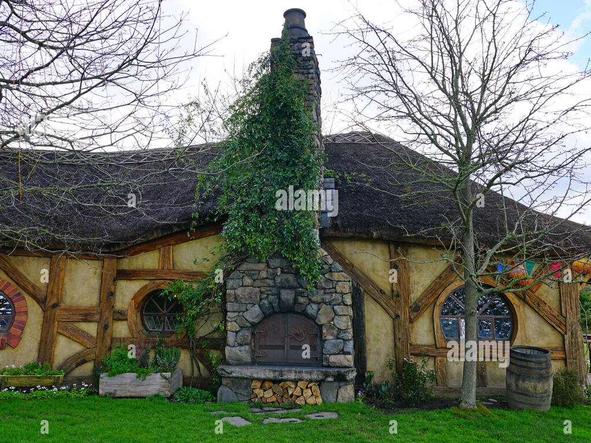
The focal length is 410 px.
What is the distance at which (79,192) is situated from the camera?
8786 mm

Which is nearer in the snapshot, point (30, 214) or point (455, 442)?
point (455, 442)

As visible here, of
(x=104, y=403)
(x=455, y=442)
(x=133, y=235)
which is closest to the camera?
(x=455, y=442)

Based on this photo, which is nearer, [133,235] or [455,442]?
[455,442]

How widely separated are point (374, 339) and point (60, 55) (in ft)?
20.7

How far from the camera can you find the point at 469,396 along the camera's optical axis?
20.0 feet

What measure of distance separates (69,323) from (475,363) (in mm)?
7178

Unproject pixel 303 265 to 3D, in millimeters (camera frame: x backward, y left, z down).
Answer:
(-6706, -129, 720)

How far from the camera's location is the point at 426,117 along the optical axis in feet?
21.2

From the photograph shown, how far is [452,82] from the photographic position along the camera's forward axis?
654cm

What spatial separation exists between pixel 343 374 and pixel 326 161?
4081mm

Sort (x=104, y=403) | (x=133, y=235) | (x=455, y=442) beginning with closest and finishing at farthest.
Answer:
(x=455, y=442) < (x=104, y=403) < (x=133, y=235)

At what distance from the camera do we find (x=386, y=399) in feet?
21.9

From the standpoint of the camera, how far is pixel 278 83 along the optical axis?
7395 mm

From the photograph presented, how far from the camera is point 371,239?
7.66 m

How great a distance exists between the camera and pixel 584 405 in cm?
679

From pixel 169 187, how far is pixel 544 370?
25.7 ft

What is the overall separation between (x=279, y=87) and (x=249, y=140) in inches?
42.7

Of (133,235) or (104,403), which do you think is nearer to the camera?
(104,403)

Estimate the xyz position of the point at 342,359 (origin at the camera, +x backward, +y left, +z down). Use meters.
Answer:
(-6.59, -0.77, 2.25)

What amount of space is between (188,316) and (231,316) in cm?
94

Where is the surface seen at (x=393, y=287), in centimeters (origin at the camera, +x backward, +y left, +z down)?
(-748, -182, 122)

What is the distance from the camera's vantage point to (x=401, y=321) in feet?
24.1
